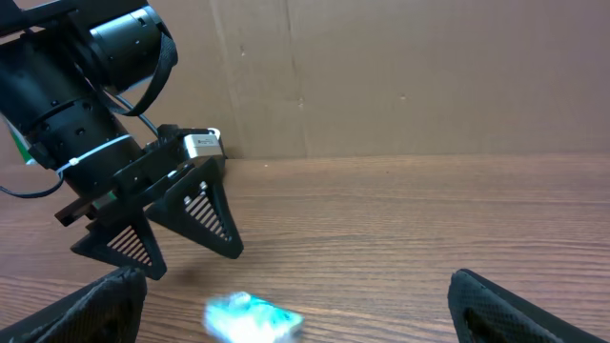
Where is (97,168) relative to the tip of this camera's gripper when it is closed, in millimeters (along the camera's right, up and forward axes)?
(-145, 36, 123)

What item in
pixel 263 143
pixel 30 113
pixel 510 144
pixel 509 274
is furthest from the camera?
pixel 263 143

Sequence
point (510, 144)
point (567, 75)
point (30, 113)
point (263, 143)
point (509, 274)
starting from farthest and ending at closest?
point (263, 143), point (510, 144), point (567, 75), point (509, 274), point (30, 113)

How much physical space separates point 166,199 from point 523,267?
0.351 meters

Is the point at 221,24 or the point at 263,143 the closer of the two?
the point at 221,24

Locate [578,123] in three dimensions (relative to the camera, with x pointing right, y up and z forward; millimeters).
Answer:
(458, 78, 508)

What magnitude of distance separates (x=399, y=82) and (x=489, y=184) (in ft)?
0.736

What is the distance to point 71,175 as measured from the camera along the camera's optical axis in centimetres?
21.8

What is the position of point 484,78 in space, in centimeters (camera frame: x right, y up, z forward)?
(30.4, 15.3, 51.1)

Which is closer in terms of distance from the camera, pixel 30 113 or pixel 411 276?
pixel 30 113

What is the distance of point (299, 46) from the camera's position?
56.1cm

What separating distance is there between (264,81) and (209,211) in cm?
42.0

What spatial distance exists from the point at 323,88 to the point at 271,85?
0.345 ft

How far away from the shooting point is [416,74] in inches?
21.05

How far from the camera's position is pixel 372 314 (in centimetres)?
29.2

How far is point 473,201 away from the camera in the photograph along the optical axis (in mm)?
436

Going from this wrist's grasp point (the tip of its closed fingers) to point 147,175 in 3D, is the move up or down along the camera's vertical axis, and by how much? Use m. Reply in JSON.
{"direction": "up", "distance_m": 0.031}

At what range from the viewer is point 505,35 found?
47.8 cm

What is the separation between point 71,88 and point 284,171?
415 mm

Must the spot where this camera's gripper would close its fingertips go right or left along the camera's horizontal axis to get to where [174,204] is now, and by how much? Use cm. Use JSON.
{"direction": "left", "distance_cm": 9.0}

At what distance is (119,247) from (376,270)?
25.8 centimetres

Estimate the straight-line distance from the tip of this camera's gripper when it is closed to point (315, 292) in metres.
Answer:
0.249

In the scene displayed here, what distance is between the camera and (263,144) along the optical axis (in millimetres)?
673

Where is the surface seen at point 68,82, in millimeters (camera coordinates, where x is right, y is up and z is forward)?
(-164, 62, 215)

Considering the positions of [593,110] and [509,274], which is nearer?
[509,274]

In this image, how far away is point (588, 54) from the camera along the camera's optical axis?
46.3 cm

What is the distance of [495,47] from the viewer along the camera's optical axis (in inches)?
19.19
